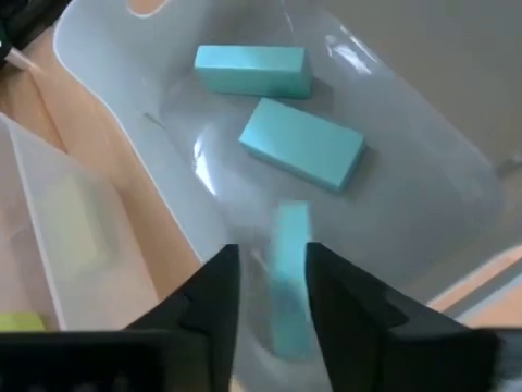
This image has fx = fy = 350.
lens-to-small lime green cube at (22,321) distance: 21 cm
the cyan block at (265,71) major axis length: 6 cm
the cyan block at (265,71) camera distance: 18 cm
